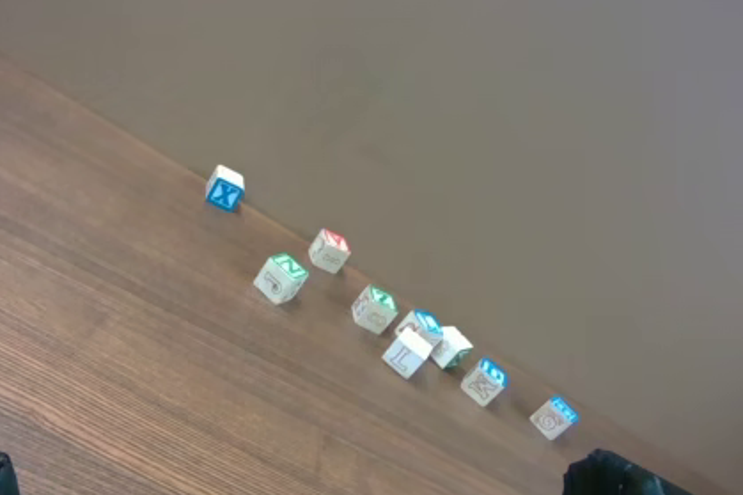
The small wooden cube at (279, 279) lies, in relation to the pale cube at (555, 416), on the left side of it in the image.
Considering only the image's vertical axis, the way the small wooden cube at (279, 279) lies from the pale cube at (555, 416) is up.
